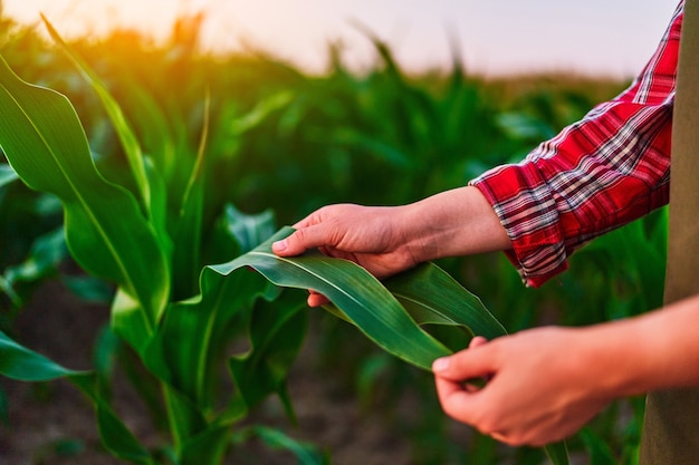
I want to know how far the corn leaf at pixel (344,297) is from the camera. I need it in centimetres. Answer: ~118.0 centimetres
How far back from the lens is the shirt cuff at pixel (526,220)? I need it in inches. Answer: ~51.3 inches
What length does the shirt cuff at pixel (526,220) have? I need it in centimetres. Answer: ~13.4 centimetres
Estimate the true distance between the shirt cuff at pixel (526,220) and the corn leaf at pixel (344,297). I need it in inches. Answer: ~9.7 inches
